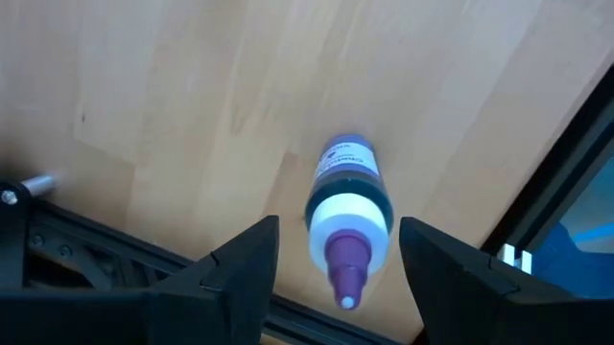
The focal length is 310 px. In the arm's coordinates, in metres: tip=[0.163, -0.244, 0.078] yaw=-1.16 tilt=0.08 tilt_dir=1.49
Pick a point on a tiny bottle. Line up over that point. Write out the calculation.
Tiny bottle: at (350, 195)
Spot straight below the gripper: (338, 229)
Gap right in the image ≈ 0.004 m
Gap up in the image ≈ 0.011 m
Image right, in the arm's axes = (cos(yaw), sin(yaw)) = (cos(-1.16), sin(-1.16)) = (0.399, -0.917)
Image up, in the arm's axes = (-sin(yaw), cos(yaw)) = (0.917, 0.399)
Move = gap right × image right + gap up × image up = 0.004 × (0.399, -0.917) + 0.011 × (0.917, 0.399) = (0.012, 0.001) m
New position = tip + move = (0.163, -0.244) + (0.012, 0.001) = (0.175, -0.243) m
Distance to move = √(0.012² + 0.001²) = 0.012 m
Lined up before moving (within 0.02 m)? 0.012 < 0.02, so yes
